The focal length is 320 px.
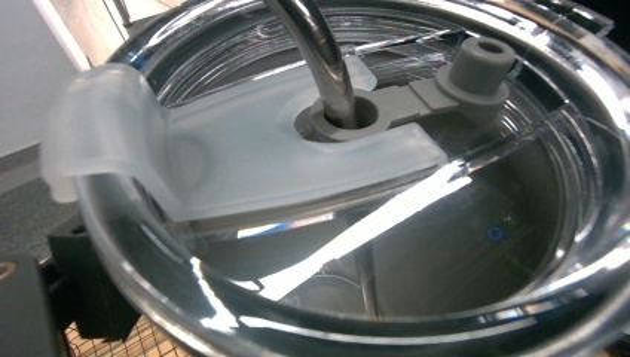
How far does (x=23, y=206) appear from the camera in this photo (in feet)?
4.454

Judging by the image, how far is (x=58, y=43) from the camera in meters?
1.403

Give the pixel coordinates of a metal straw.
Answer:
(321, 58)

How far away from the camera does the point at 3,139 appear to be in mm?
1427

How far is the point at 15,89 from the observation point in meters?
1.374

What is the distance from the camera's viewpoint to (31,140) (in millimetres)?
1500

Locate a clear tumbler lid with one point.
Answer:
(244, 162)
